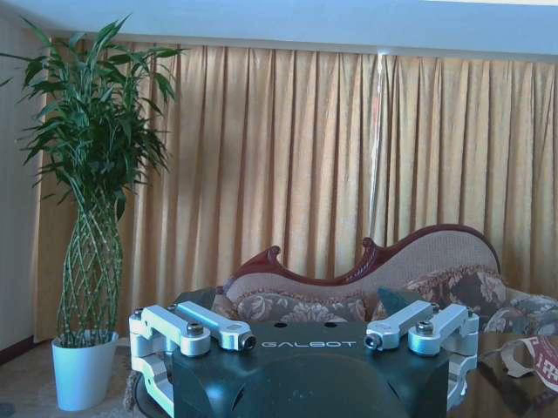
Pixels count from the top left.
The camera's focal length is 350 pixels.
**Question:** Tell me the distance from the camera to the surface at x=525, y=280. Measure in feet. Tell me briefly.
**Answer:** Somewhere near 8.5 feet.

**Question:** the depth at the surface at x=482, y=227 in feet? Tell me briefly.
**Answer:** Estimated at 8.6 feet.

**Question:** Estimate depth: the surface at x=111, y=236. Measure in feet. Answer in a sentence.
**Answer:** I'd say 6.4 feet.

**Question:** what depth is the surface at x=91, y=289 at
Measure in feet. Answer in a sentence.
**Answer:** It's about 6.3 feet away.

